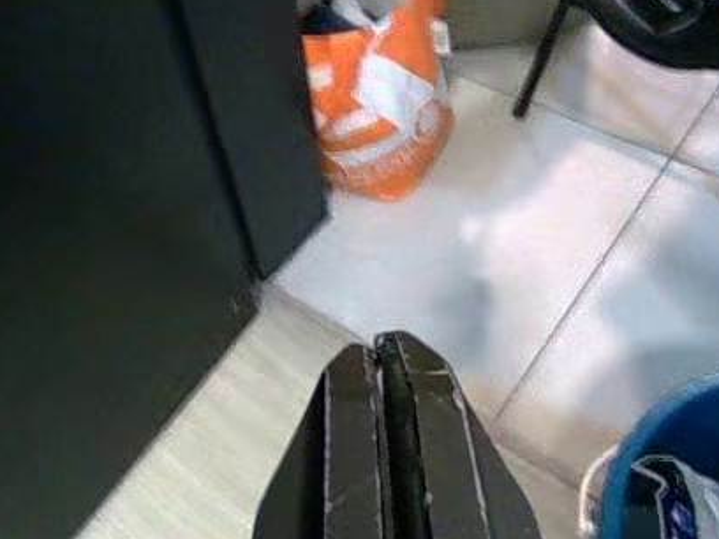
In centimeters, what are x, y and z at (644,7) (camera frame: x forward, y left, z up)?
(70.4, -27.5, 25.3)

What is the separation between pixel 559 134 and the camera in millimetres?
1109

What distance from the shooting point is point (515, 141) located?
1109 millimetres

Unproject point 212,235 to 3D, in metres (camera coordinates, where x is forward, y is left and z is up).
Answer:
(0.808, 0.168, 0.039)

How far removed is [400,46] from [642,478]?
55.3cm

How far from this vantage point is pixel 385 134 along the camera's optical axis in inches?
37.47

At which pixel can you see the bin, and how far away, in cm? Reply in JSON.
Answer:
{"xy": [631, 472], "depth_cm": 53.4}

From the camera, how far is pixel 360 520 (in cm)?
7.0

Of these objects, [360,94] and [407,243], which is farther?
[407,243]

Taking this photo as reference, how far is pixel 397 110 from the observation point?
92.6 centimetres

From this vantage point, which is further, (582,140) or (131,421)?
(582,140)

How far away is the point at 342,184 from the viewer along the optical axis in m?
1.056

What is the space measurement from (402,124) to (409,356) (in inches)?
34.83

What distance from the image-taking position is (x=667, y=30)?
2.294 feet

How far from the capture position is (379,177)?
1021mm

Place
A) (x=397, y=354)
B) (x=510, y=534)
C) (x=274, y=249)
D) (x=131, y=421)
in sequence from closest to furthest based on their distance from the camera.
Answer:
1. (x=510, y=534)
2. (x=397, y=354)
3. (x=131, y=421)
4. (x=274, y=249)

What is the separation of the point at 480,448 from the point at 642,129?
3.713 ft

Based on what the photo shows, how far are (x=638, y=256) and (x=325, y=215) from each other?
435mm
